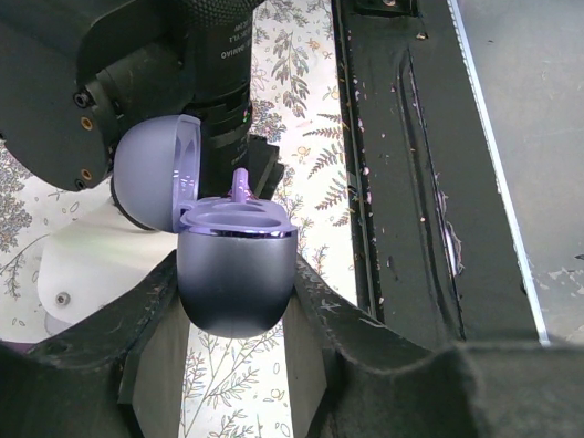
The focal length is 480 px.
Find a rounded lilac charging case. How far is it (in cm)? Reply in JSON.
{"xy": [236, 242], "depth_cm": 9.7}
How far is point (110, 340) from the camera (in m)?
0.079
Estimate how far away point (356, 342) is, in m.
0.078
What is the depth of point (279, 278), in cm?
10.2
